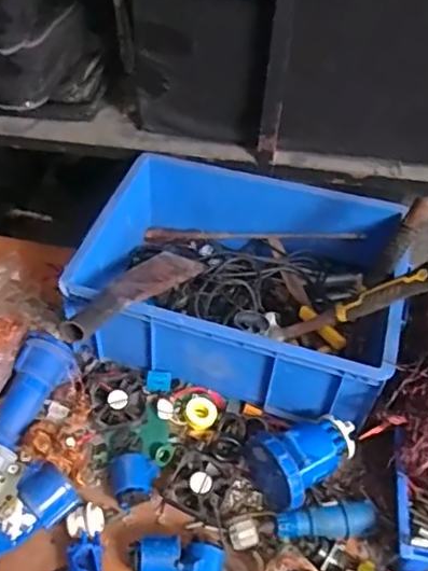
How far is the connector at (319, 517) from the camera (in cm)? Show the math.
Endpoints: (275, 530), (376, 514)
Real size: about 13.6 cm
Apparent size = sqrt((376 - 275)^2 + (530 - 514)^2) = 102 px
Focal length: about 600 px
Depth = focal length * real size / apparent size = 600 * 13.6 / 102 = 80.0 cm
